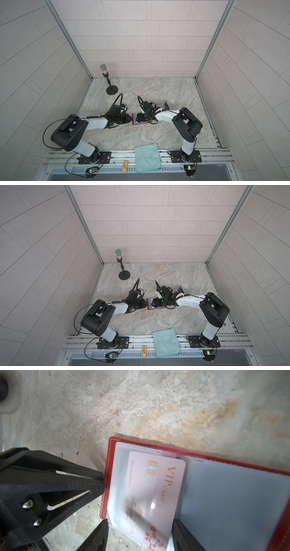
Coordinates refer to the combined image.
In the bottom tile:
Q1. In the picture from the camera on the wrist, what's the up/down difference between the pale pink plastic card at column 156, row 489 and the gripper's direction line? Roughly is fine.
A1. up by 26 millimeters

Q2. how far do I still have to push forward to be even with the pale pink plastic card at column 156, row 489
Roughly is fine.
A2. 17 millimeters

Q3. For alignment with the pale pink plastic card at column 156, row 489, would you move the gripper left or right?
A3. right

